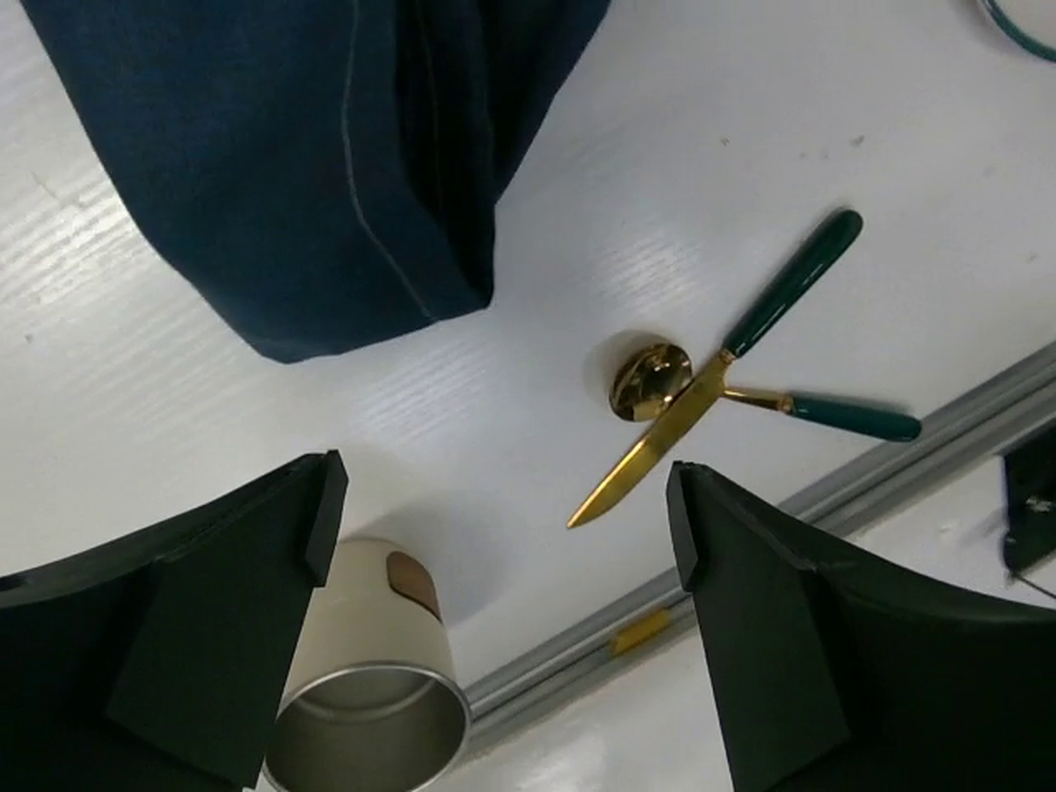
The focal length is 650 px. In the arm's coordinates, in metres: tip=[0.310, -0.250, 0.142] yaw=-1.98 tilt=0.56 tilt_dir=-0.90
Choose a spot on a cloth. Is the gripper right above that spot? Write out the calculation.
Cloth: at (276, 141)
Going straight down, the gripper lands at: (427, 326)
Gap right in the image ≈ -0.047 m
Gap up in the image ≈ 0.070 m
Image right, in the arm's axes = (cos(yaw), sin(yaw)) = (cos(-1.98), sin(-1.98)) = (-0.398, -0.917)
Image up, in the arm's axes = (-sin(yaw), cos(yaw)) = (0.917, -0.398)
Move = gap right × image right + gap up × image up = -0.047 × (-0.398, -0.917) + 0.070 × (0.917, -0.398) = (0.083, 0.015) m
Goal = tip + move = (0.310, -0.250) + (0.083, 0.015) = (0.393, -0.235) m
Distance to move = √(0.083² + 0.015²) = 0.084 m
Lined up (within 0.02 m)? 0.084 ≥ 0.02, so no
